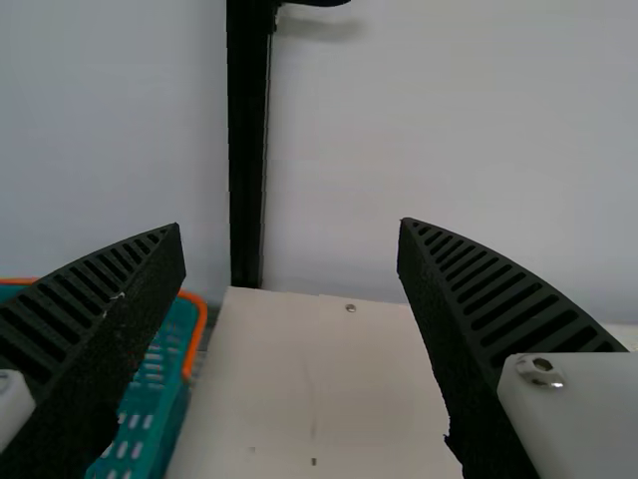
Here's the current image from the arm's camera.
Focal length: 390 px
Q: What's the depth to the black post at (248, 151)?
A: 45.2 centimeters
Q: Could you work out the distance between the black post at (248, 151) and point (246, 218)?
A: 8.5 centimeters
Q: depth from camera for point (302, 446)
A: 38.2 centimeters
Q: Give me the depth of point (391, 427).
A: 41.2 centimeters
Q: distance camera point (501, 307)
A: 8.7 centimeters
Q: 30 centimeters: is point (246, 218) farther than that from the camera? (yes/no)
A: Yes
